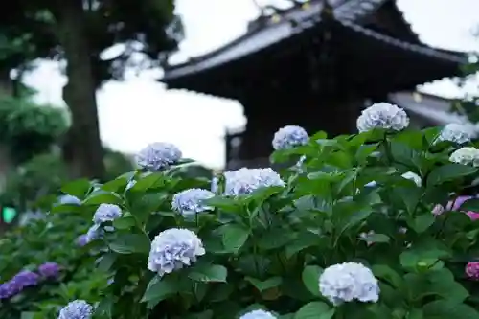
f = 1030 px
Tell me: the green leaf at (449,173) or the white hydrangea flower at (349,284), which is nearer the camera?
The white hydrangea flower
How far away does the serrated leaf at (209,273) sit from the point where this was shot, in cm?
270.8 centimetres
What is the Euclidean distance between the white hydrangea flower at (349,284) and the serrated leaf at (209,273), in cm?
42.6 centimetres
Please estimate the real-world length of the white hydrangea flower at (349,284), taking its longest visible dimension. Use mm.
143 millimetres
